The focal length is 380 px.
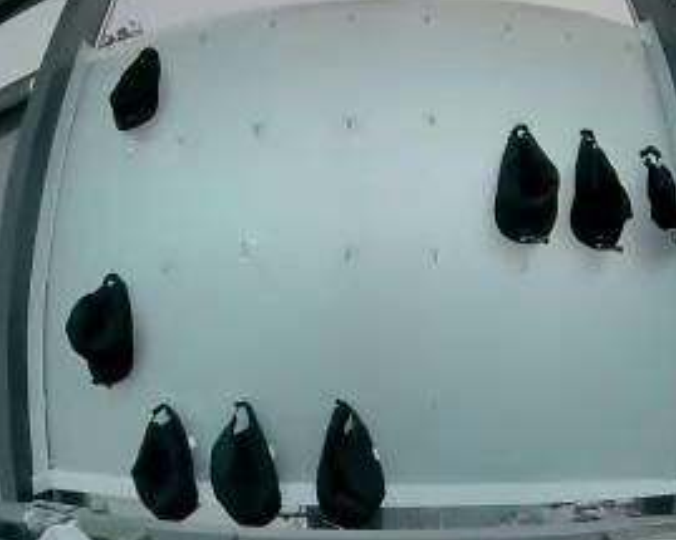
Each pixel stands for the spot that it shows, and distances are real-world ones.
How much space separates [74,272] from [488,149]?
3.324 ft

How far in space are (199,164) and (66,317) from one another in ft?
1.63

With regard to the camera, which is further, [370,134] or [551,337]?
[370,134]

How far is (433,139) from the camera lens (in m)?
0.84

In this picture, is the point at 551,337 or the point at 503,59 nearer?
the point at 551,337

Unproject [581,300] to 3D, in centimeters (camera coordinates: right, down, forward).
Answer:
(50.2, 3.7, 70.8)

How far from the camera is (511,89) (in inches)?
33.47

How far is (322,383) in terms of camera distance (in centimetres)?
73.4

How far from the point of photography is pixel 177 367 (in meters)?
0.79

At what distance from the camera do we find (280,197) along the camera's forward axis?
2.779ft

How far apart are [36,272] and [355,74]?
0.92 m

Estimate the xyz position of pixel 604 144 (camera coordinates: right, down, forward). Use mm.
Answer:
(596, -326, 790)

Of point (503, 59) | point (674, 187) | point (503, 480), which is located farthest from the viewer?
point (503, 59)

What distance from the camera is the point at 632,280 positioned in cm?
70.5

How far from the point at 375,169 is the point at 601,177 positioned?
0.48 metres

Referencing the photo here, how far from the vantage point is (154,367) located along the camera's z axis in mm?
793

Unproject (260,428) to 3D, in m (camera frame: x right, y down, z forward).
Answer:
(-0.164, 0.313, 0.716)

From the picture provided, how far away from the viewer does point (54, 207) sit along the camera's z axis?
3.065 feet

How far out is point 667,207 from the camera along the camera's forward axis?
27.21 inches

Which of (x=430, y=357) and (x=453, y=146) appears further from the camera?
(x=453, y=146)

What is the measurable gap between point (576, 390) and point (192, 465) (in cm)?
83.5

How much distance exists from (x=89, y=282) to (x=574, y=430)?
1.16 meters

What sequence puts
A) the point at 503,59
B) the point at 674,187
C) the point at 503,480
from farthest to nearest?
1. the point at 503,59
2. the point at 674,187
3. the point at 503,480
